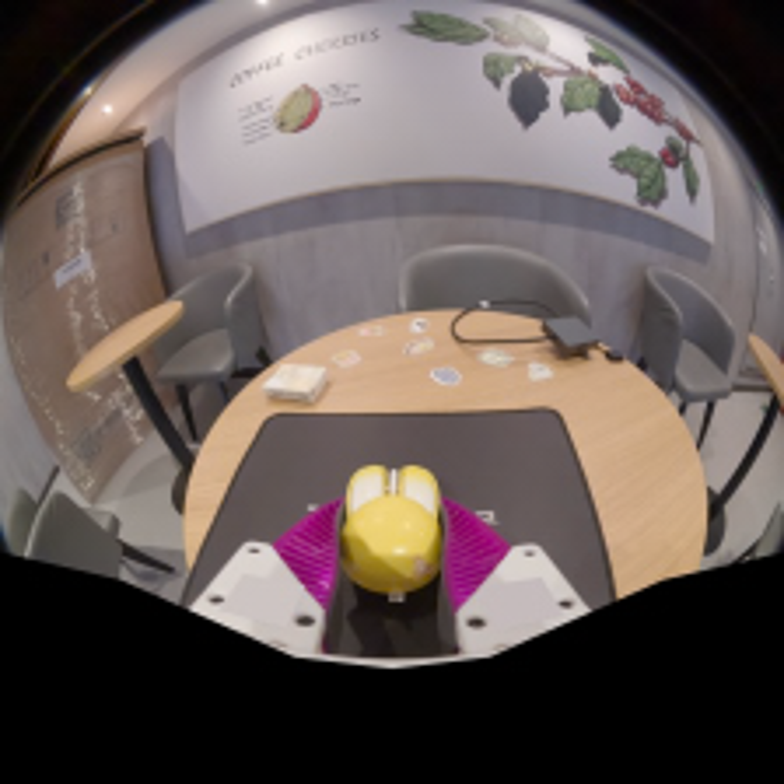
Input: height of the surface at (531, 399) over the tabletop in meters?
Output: It's 0.000 m up.
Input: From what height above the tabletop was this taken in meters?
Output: It's 0.201 m up.
